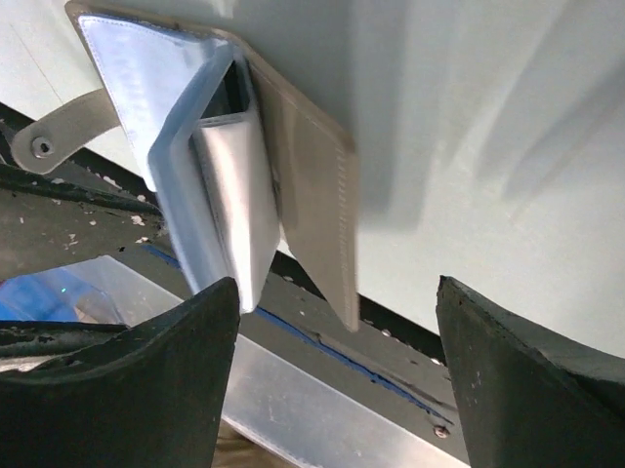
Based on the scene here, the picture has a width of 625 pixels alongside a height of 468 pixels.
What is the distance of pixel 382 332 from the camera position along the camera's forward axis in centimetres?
24.4

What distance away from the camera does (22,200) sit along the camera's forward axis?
11.1 centimetres

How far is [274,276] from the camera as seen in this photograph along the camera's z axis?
0.264 m

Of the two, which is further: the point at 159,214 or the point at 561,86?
the point at 159,214

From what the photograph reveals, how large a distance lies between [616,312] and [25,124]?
14.17 inches

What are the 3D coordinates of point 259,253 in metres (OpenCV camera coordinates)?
(-0.020, 0.008, 0.163)

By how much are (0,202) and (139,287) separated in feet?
1.049

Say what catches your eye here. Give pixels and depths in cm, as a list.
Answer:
- holder (174, 127): 12.4 cm

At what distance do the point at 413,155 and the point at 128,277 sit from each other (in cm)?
33.8

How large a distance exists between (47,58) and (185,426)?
0.217 m

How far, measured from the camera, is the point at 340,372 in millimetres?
311

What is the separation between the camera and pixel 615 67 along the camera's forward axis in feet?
0.329

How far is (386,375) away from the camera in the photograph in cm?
28.1

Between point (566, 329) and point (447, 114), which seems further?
point (566, 329)

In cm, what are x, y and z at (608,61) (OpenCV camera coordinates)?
(7.5, -4.3, 10.0)

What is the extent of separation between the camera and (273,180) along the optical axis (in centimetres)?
17.3

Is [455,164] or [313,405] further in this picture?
[313,405]

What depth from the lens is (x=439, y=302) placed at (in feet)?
0.463
